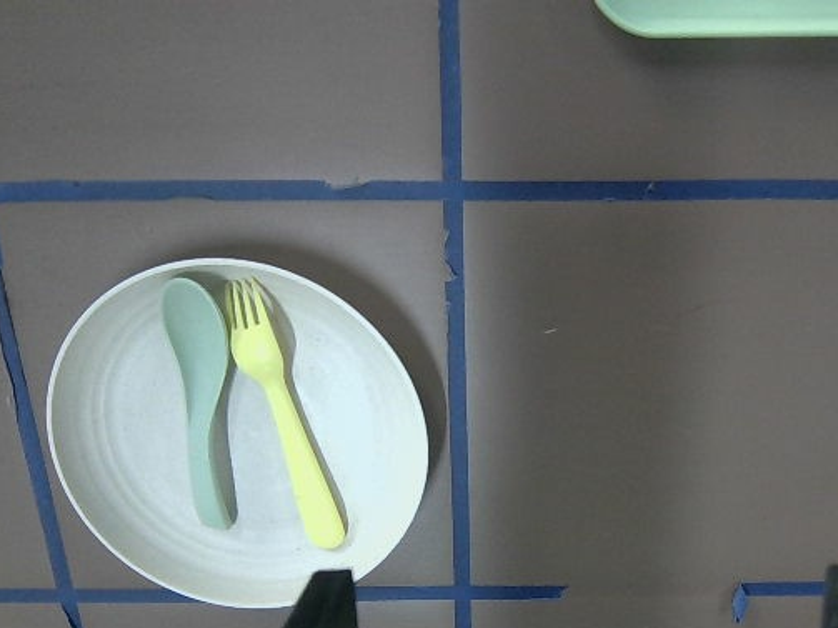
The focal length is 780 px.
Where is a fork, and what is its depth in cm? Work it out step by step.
Pixel: (254, 342)
Endpoints: (232, 282), (327, 549)
Apparent span = √((327 − 232)² + (549 − 282)²) = 283 px
Physical span ≈ 15.7 cm
Distance from the camera = focal length × physical span / apparent span = 780 × 15.7 / 283 = 43.3 cm
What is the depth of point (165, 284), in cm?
39.2
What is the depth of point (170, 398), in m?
0.424
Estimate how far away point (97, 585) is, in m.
0.468
